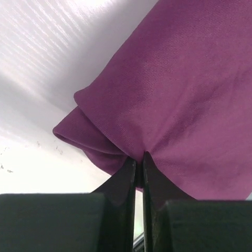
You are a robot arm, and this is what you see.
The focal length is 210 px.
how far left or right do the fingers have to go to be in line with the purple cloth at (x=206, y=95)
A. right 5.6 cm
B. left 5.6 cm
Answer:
A. right 5.6 cm
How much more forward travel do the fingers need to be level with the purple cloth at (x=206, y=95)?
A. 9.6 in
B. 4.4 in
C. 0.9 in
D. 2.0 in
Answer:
D. 2.0 in
